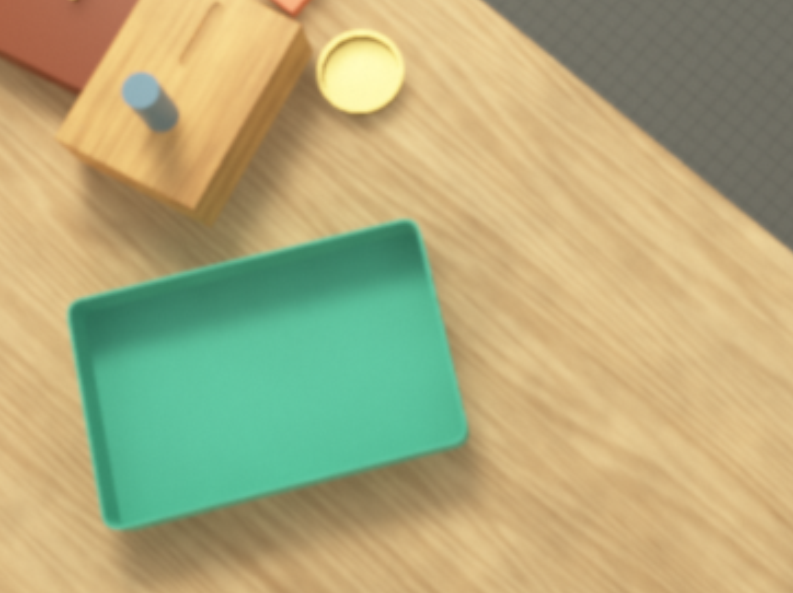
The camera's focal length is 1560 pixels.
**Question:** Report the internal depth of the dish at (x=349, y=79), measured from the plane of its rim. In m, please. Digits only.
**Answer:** 0.009

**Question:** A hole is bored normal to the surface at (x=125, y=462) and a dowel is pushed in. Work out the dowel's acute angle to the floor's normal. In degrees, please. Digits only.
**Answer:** 0

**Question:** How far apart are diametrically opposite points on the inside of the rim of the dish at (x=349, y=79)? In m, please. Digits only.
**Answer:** 0.048

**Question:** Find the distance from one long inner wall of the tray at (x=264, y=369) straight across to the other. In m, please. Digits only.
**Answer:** 0.131

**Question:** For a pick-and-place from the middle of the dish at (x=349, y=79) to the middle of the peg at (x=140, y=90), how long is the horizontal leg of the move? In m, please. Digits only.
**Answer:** 0.118

